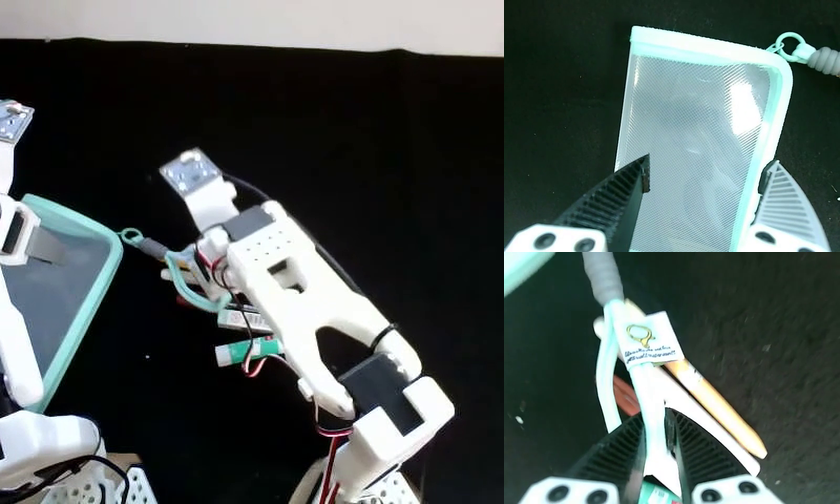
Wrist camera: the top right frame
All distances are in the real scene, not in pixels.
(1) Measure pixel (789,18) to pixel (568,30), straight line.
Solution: 0.198 m
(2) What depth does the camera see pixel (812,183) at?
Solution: 0.219 m
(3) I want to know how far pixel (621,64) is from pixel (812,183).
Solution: 0.209 m
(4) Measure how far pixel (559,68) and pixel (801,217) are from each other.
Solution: 0.235 m
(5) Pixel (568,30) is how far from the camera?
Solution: 0.227 m
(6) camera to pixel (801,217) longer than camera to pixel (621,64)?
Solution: Nope
